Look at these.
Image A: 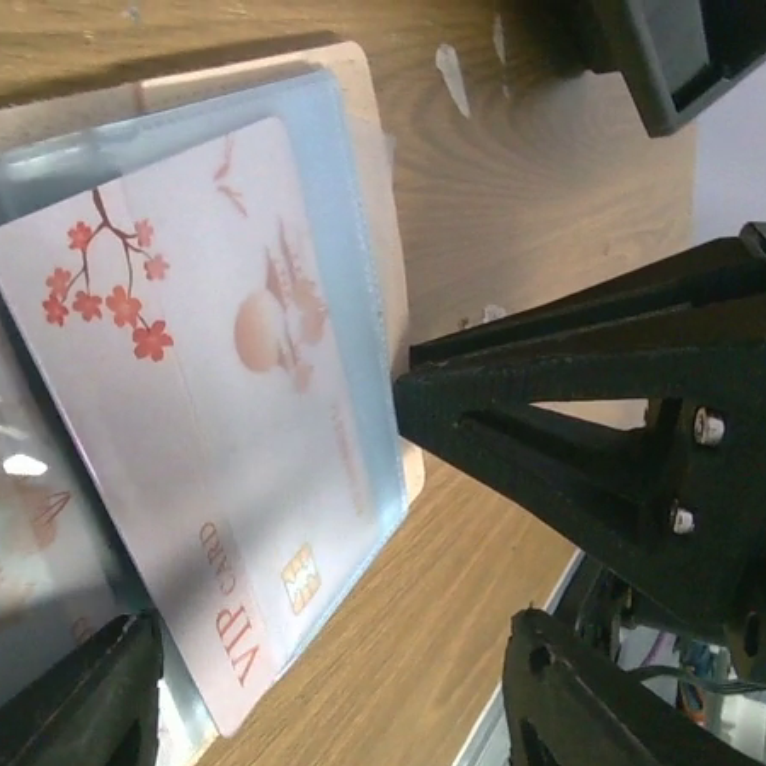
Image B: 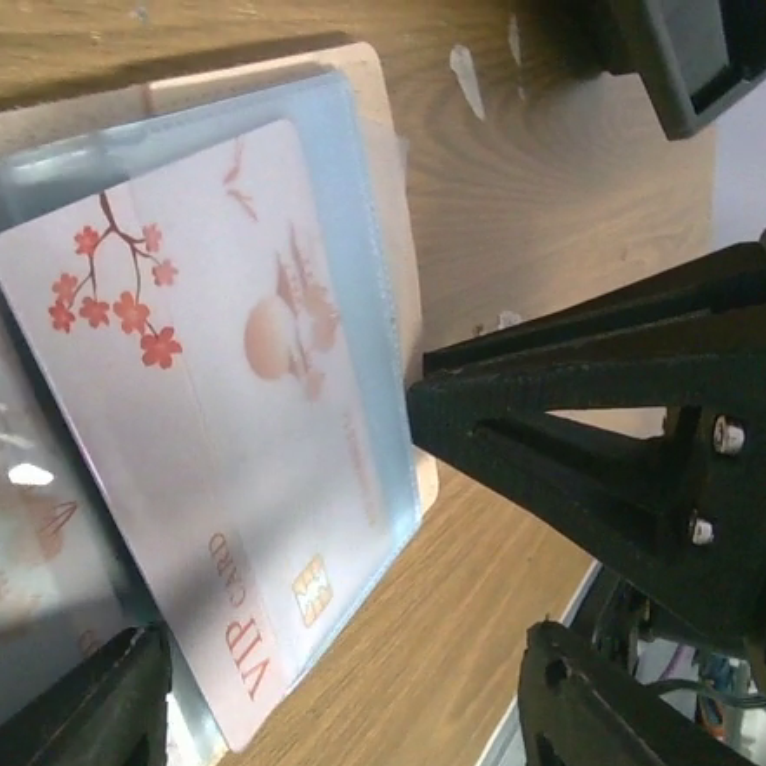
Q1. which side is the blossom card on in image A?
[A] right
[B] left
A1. [B]

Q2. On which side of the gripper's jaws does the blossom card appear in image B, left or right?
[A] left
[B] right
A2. [A]

